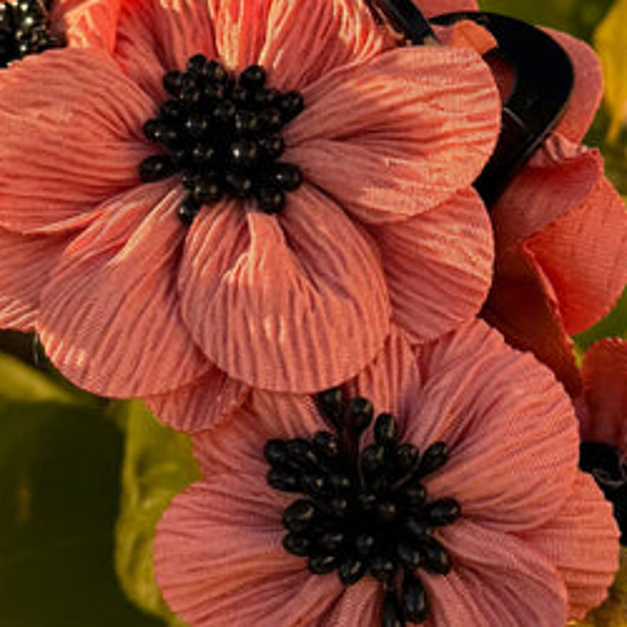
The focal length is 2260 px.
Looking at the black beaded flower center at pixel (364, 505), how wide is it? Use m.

0.029 metres.

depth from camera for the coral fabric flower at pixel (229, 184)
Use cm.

37.3 centimetres.

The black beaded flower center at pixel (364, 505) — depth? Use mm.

347 millimetres.

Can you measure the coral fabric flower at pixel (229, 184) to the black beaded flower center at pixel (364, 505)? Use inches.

2.3 inches.

